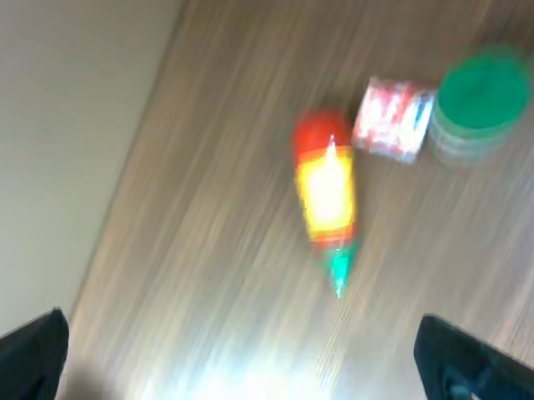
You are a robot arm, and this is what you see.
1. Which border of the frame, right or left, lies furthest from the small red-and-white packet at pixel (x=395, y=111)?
left
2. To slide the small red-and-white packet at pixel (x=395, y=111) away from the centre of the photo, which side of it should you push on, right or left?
left
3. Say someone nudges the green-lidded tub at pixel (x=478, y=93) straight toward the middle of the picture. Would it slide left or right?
left
